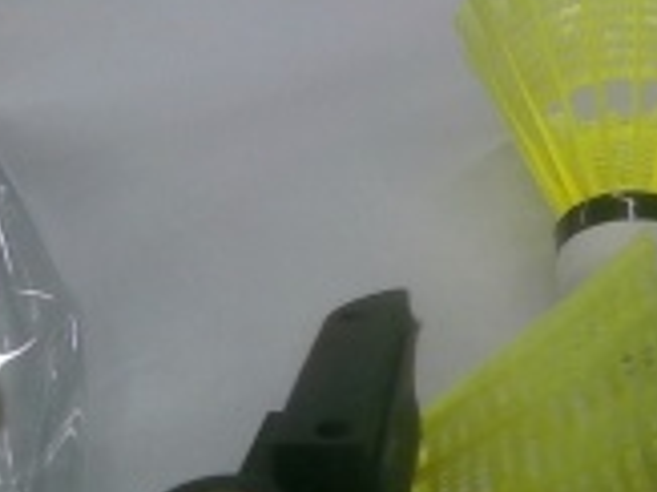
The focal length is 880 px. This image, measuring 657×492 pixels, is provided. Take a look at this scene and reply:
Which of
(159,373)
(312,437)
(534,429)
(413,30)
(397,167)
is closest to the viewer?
(312,437)

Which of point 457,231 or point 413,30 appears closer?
point 457,231

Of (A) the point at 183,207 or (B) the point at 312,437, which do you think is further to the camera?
(A) the point at 183,207

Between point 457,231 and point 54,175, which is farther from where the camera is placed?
point 54,175

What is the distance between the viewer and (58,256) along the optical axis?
221 millimetres

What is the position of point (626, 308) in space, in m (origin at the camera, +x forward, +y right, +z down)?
(0.107, 0.038, 0.008)

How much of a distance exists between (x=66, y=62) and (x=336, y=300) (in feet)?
0.518

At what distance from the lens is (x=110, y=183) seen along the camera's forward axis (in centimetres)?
24.0

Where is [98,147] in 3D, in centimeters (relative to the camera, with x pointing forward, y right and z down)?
(25.6, -6.2, -2.7)

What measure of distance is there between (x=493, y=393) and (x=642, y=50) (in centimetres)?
8.6

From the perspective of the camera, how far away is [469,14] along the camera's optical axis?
18.5 cm

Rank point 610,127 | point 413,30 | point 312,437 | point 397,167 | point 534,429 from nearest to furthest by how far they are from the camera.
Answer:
point 312,437 < point 534,429 < point 610,127 < point 397,167 < point 413,30

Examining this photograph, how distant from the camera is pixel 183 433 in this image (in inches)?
6.62

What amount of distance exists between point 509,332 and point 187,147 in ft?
0.377

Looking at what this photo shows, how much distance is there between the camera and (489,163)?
0.212m

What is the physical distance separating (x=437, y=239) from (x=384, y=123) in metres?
0.052

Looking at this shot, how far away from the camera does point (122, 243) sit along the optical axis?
0.719 feet

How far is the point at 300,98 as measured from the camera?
9.99 inches

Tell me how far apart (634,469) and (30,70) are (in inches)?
10.15

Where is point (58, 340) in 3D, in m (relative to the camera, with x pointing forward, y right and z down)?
(0.196, -0.057, 0.021)

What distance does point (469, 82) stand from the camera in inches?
9.50

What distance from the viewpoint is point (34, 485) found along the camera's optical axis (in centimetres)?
16.7

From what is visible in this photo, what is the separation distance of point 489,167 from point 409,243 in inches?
1.25
